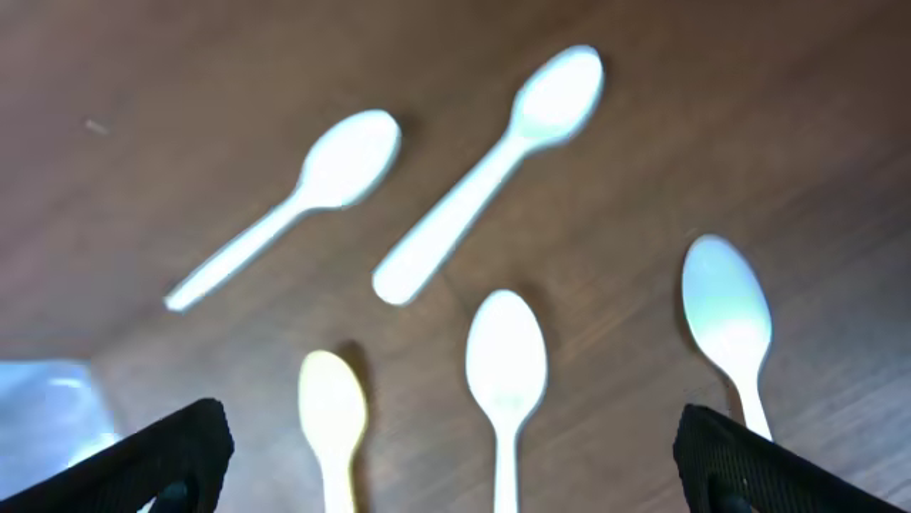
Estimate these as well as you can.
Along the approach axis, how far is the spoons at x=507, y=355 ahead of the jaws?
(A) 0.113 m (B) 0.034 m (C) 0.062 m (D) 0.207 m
(A) 0.113 m
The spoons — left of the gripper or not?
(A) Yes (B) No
(B) No
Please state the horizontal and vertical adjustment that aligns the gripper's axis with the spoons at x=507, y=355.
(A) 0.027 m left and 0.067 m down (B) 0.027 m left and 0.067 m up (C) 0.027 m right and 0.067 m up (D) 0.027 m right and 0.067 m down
(D) 0.027 m right and 0.067 m down
